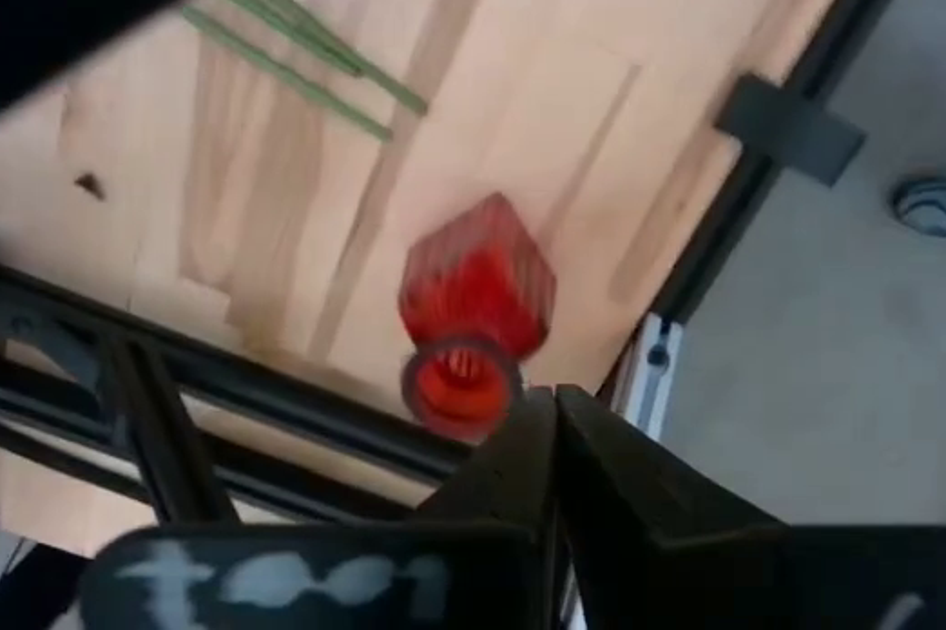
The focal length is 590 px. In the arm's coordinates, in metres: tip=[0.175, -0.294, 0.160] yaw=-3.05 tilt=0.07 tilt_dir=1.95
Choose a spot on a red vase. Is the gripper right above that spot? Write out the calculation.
Red vase: at (473, 305)
Where the gripper would land: (522, 201)
Offset right in the picture ~ -0.020 m
Offset up in the picture ~ -0.017 m
Picture right, in the arm's axes = (cos(yaw), sin(yaw)) = (cos(-3.05), sin(-3.05)) = (-0.996, -0.091)
Picture up, in the arm's axes = (-sin(yaw), cos(yaw)) = (0.091, -0.996)
Move = offset right * picture right + offset up * picture up = -0.020 * (-0.996, -0.091) + (-0.017) * (0.091, -0.996) = (0.018, 0.019) m
Target = tip + move = (0.175, -0.294) + (0.018, 0.019) = (0.193, -0.275) m
Length of the move = sqrt(0.018**2 + 0.019**2) = 0.026 m
Lined up (within 0.02 m)? 0.026 >= 0.02, so no
